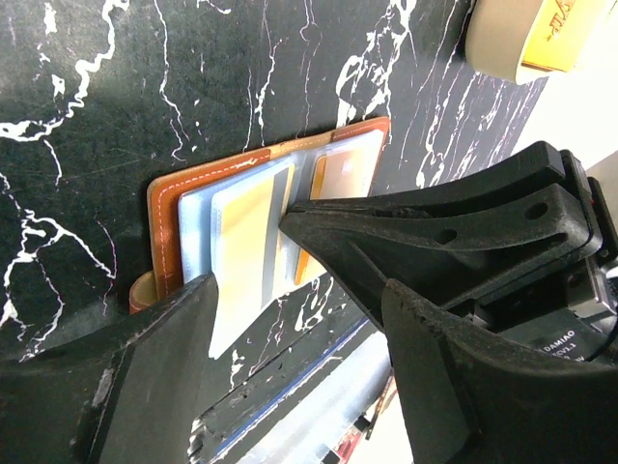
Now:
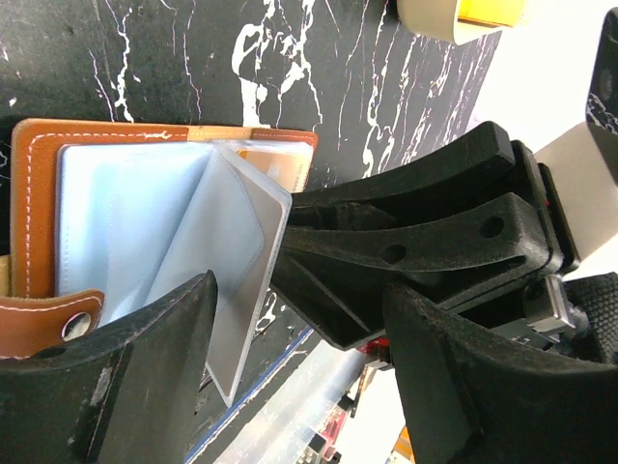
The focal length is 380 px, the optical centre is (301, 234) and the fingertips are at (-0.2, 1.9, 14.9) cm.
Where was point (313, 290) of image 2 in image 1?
[369, 276]
